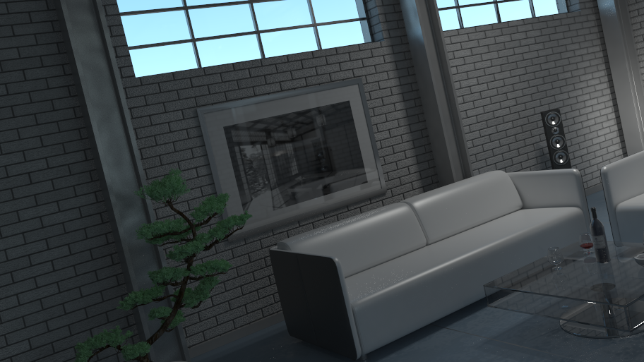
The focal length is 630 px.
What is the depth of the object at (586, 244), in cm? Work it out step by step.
Opposite edges: (583, 233), (589, 254)
Real size: about 12.8 cm
Apparent size = sqrt((589 - 583)^2 + (254 - 233)^2) = 22 px
Depth = focal length * real size / apparent size = 630 * 12.8 / 22 = 366.5 cm
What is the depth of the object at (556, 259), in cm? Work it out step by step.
Opposite edges: (550, 247), (559, 269)
Real size: about 13.9 cm
Apparent size = sqrt((559 - 550)^2 + (269 - 247)^2) = 24 px
Depth = focal length * real size / apparent size = 630 * 13.9 / 24 = 364.9 cm
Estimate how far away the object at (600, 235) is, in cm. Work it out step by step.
Opposite edges: (592, 207), (603, 263)
Real size: about 31.9 cm
Apparent size = sqrt((603 - 592)^2 + (263 - 207)^2) = 57 px
Depth = focal length * real size / apparent size = 630 * 31.9 / 57 = 352.6 cm
